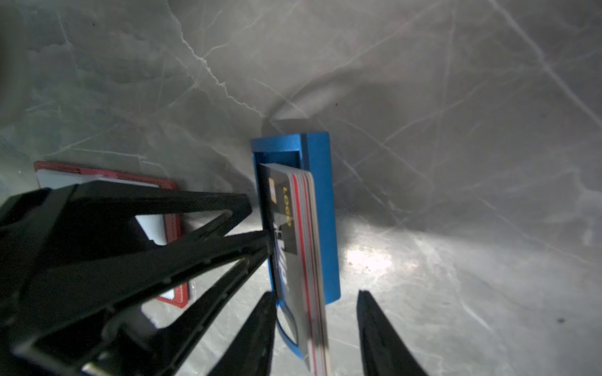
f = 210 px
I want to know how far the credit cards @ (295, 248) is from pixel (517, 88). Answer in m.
0.121m
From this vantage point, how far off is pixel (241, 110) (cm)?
13.2cm
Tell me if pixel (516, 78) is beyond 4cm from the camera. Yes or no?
yes
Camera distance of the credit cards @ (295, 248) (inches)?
3.5in
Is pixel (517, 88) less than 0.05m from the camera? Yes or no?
no
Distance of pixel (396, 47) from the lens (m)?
0.104m
